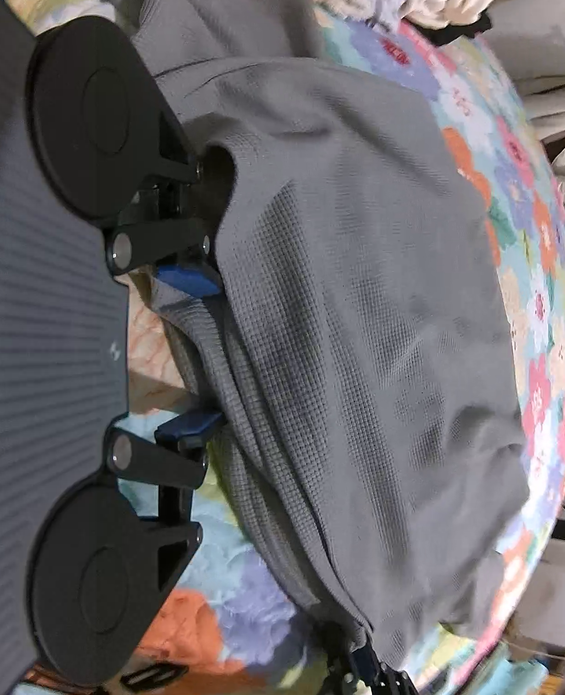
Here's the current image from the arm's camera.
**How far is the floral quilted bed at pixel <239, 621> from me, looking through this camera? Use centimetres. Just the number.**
14.9

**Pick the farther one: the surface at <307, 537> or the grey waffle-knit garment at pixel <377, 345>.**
grey waffle-knit garment at pixel <377, 345>

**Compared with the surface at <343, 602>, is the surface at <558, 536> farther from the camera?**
Yes.

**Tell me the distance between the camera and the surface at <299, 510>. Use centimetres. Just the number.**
13.5

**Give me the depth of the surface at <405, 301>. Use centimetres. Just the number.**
19.7

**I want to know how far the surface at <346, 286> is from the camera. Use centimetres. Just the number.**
17.5

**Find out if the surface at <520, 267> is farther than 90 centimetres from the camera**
No.

